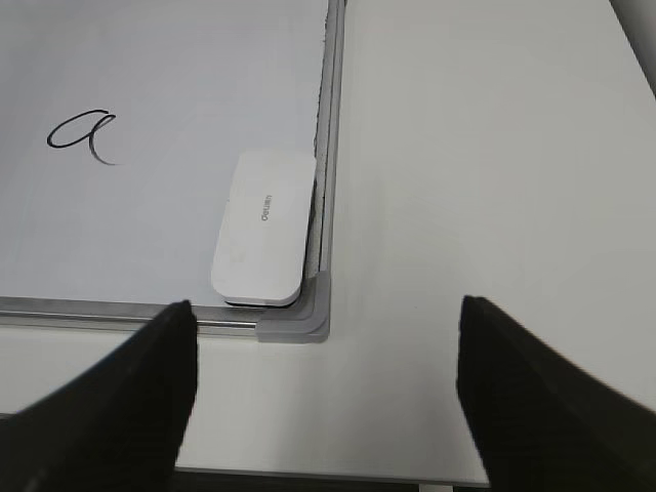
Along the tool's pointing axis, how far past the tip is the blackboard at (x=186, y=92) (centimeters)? 39.7 cm.
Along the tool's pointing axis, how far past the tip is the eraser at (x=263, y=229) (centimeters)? 22.0 cm.
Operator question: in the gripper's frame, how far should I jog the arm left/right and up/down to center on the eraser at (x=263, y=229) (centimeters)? 3.9 cm left / 7.3 cm down.
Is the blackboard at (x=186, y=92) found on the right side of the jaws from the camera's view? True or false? False.
